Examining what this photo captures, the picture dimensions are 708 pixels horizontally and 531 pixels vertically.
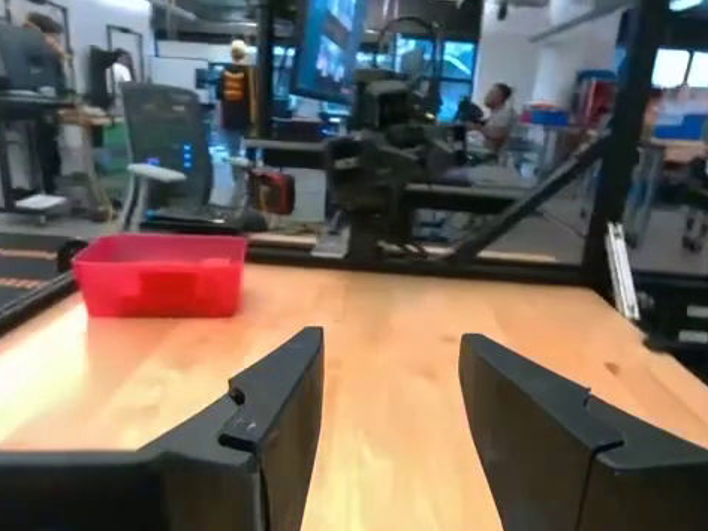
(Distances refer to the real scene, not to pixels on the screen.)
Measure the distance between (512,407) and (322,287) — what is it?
26.35 inches

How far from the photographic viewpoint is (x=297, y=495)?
63mm

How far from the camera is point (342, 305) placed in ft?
2.22

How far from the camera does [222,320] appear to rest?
1.995 feet

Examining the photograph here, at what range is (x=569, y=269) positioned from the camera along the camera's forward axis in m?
0.83

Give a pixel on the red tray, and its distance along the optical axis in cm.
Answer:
(160, 277), 58.1 cm

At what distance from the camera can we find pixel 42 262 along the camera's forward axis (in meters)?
2.66

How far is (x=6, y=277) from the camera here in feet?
7.98

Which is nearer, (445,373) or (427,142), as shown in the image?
(445,373)

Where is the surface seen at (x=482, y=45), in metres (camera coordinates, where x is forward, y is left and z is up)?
(4.034, -1.073, 1.833)

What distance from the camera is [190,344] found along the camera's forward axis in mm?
543

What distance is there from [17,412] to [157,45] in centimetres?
443.6

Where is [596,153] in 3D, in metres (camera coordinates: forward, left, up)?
(0.744, -0.374, 0.173)

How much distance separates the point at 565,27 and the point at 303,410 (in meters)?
4.66

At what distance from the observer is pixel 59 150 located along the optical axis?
3.89m

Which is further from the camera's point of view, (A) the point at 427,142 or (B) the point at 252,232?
(B) the point at 252,232

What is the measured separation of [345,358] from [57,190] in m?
4.14
